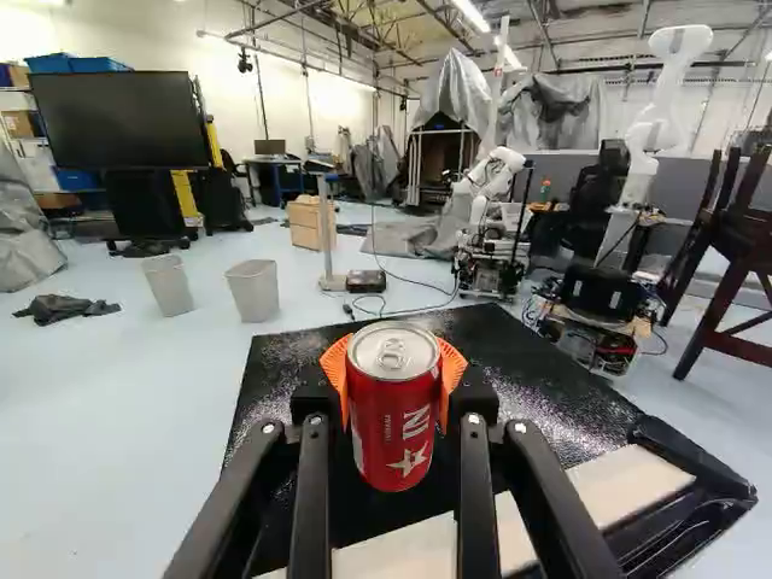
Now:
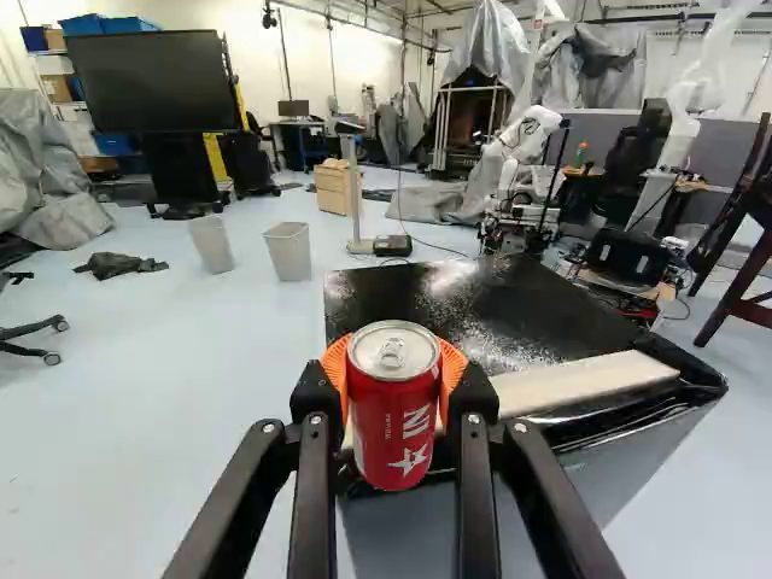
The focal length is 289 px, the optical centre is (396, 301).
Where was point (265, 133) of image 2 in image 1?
[241, 170]
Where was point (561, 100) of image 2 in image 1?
[524, 142]
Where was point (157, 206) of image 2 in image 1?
[117, 243]
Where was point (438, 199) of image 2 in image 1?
[412, 233]
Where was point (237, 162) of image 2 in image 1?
[206, 198]
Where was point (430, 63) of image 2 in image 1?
[402, 108]
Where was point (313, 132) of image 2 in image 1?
[289, 169]
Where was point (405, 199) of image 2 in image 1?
[380, 234]
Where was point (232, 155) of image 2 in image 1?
[202, 191]
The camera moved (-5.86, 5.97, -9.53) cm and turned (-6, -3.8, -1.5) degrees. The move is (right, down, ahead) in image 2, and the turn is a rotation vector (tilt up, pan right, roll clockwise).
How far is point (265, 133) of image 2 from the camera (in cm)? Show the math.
In image 1: (241, 170)
Lens distortion: small
Without the rotation = (241, 170) rotated by (6, 3.8, 1.5) degrees = (261, 133)
Disparity in x = 261 - 265 = -4 px, too small to triangulate
Estimated depth ≈ 635.5 cm
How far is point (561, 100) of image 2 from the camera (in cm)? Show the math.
In image 1: (524, 142)
Lens distortion: small
Without the rotation = (524, 142) rotated by (6, 3.8, 1.5) degrees = (562, 98)
Disparity in y = 98 - 100 = -2 px, too small to triangulate
Estimated depth ≈ 305.7 cm
